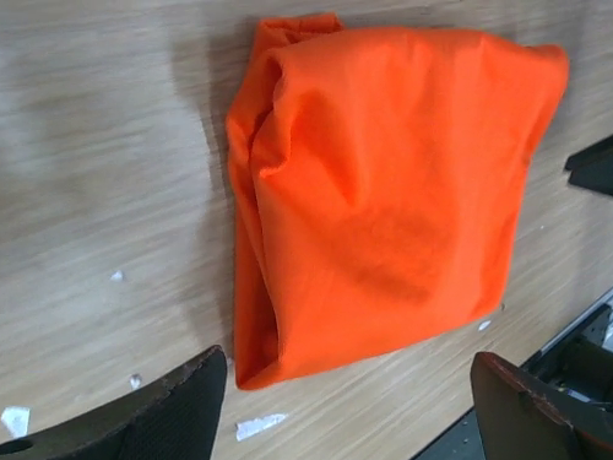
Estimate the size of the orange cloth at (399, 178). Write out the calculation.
Real size ≈ 16.2 cm
Edges: (395, 27), (405, 345)
Size in the image = √((405 − 395)² + (345 − 27)²) = 318 px
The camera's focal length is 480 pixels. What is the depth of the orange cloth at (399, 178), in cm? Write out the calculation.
Distance = focal length × real size ÷ size in the image = 480 × 16.2 ÷ 318 = 24.5 cm
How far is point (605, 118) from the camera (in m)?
0.444
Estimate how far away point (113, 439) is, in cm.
7.9
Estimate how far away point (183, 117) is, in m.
0.195
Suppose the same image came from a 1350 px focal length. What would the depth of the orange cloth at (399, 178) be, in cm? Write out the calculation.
Distance = focal length × real size ÷ size in the image = 1350 × 16.2 ÷ 318 = 68.8 cm
